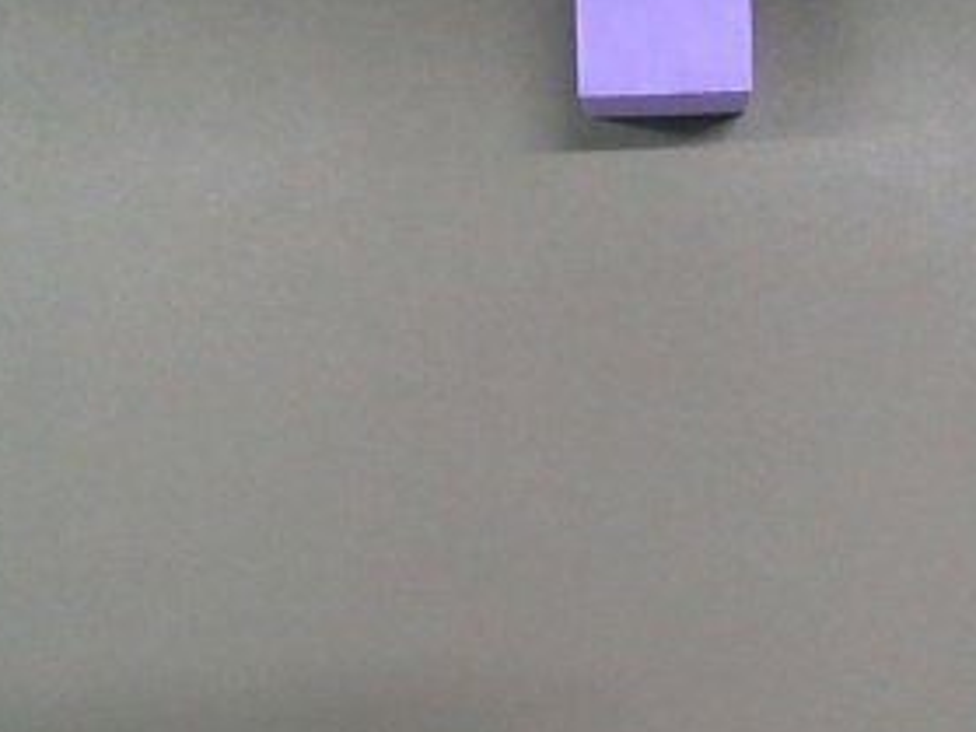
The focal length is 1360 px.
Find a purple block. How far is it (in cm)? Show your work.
Location: (666, 33)
Opposite edges: (579, 19), (751, 13)
Span in pixels = √((751 − 579)² + (19 − 13)²) = 172 px
Actual span ≈ 6.0 cm
Depth = focal length × actual span ÷ span in pixels = 1360 × 6.0 ÷ 172 = 47.4 cm
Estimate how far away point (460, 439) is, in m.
0.554
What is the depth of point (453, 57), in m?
0.529
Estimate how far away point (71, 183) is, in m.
0.541
